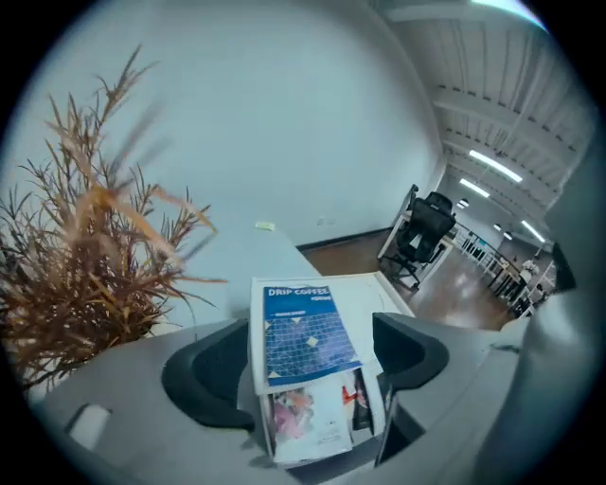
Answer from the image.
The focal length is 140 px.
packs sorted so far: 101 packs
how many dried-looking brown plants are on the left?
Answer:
just one
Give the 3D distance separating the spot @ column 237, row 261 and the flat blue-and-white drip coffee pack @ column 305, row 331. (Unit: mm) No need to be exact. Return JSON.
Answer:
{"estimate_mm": 228}
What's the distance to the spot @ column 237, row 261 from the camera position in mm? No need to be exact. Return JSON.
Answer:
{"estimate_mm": 305}
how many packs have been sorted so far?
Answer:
101 packs
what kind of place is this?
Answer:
looks like an office or workspace
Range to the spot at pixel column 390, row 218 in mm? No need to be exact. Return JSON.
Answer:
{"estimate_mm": 2603}
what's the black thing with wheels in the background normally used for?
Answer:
sitting at a desk
